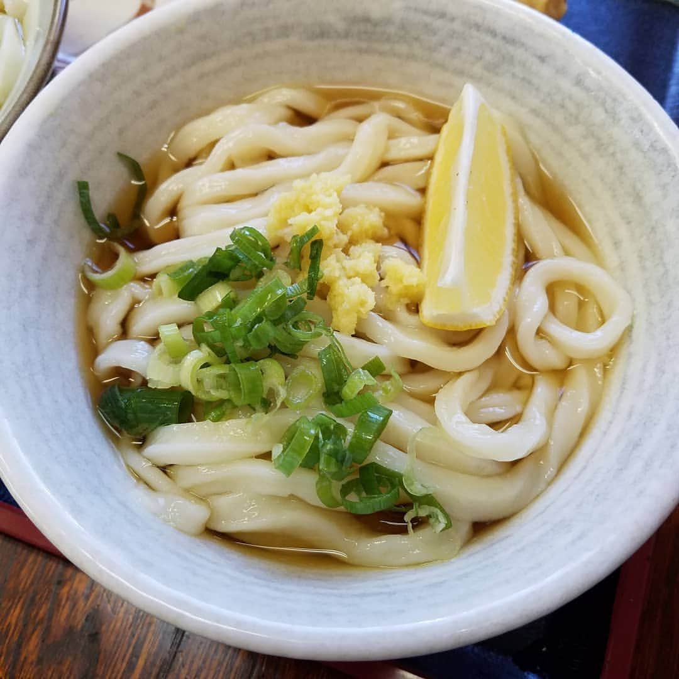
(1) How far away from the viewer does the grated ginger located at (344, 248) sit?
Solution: 244 mm
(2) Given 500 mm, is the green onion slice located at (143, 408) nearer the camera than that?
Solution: yep
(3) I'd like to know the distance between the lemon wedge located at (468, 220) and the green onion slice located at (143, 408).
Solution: 91 mm
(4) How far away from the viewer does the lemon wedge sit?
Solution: 235 mm
